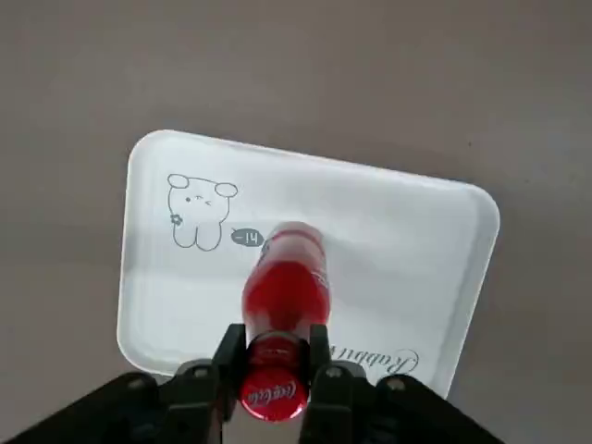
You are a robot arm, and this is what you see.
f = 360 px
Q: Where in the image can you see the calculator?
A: Not found.
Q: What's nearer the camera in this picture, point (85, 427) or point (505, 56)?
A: Point (85, 427).
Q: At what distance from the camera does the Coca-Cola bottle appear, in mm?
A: Roughly 178 mm.
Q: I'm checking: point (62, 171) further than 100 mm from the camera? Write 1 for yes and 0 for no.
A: 1
